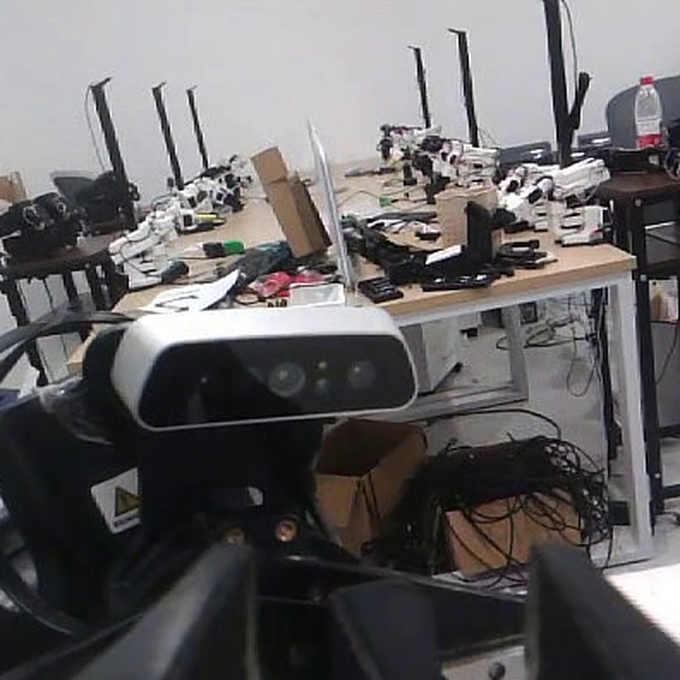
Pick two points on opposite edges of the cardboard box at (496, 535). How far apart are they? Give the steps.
Physical size ≈ 31.4 cm
Opposite edges: (448, 547), (577, 517)
Size in pixels = √((577 - 448)² + (547 - 517)²) = 132 px
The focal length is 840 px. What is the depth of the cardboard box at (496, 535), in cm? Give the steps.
Depth = focal length · physical size / size in pixels = 840 · 31.4 / 132 = 199.8 cm
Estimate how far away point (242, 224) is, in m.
3.325
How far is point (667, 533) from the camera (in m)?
2.114
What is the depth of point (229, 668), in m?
0.103
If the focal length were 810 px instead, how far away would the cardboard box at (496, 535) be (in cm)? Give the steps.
Depth = focal length · physical size / size in pixels = 810 · 31.4 / 132 = 192.7 cm
